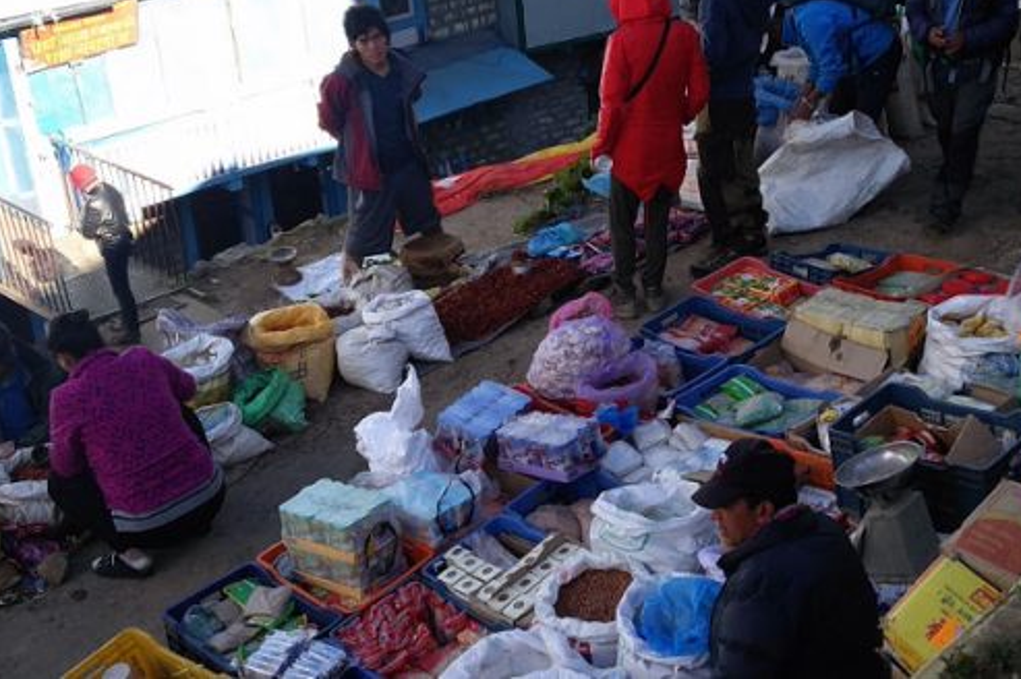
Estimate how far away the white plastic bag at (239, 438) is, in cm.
608.2
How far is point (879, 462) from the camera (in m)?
4.39
